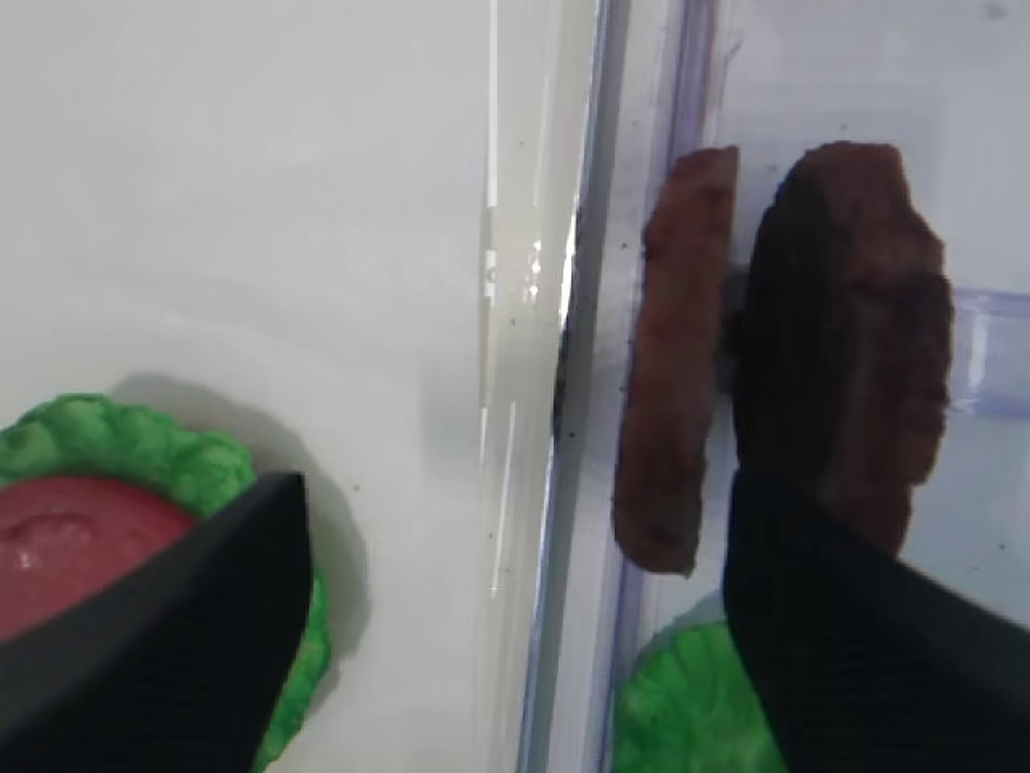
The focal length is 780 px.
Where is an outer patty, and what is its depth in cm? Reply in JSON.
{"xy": [667, 417], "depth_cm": 12.8}
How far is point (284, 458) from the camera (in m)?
0.231
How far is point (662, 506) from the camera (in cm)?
13.6
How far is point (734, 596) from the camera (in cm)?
11.7
